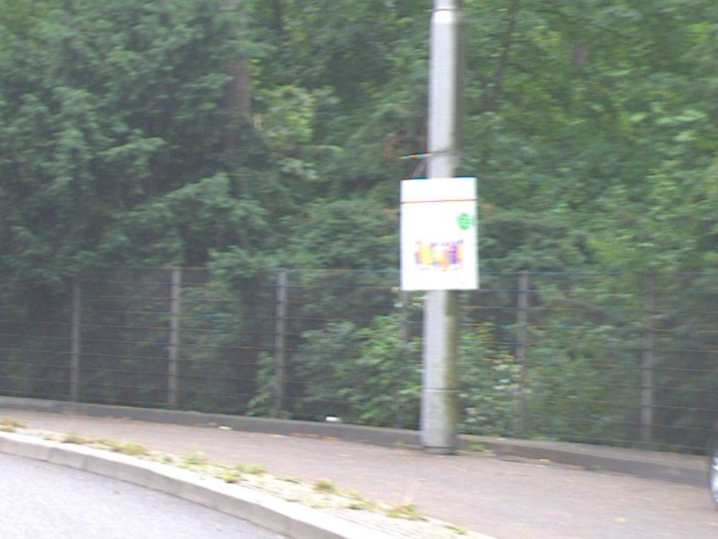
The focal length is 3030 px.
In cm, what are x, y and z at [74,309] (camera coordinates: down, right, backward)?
(58, -418, -4469)

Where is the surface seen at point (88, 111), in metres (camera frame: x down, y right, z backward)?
(-2.15, -3.70, -41.68)

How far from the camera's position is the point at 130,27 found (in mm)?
41896

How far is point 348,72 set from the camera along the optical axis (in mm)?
48990

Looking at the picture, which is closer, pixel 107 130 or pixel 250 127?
pixel 107 130

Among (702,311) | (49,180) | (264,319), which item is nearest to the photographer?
(702,311)

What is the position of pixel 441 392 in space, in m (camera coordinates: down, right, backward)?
(1.45, 0.98, -36.11)

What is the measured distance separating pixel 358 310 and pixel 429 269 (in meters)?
6.23

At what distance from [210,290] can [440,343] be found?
6.79 metres

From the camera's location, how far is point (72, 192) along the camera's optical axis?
42.3 meters

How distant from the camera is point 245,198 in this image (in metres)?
41.1

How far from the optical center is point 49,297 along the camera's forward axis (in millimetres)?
42960

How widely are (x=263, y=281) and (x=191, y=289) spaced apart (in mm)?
3249

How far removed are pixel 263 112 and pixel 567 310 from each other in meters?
10.2

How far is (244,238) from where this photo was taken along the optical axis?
42484 millimetres

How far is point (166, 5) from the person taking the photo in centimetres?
4338

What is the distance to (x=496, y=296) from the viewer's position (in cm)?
3839

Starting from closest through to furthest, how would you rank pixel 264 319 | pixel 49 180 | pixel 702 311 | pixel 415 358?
pixel 702 311, pixel 415 358, pixel 264 319, pixel 49 180

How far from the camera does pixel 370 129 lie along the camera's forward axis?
47.8 m

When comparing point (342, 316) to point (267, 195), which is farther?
point (267, 195)

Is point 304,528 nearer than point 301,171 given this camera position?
Yes

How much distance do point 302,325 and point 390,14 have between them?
11356mm

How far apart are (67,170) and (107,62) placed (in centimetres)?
167
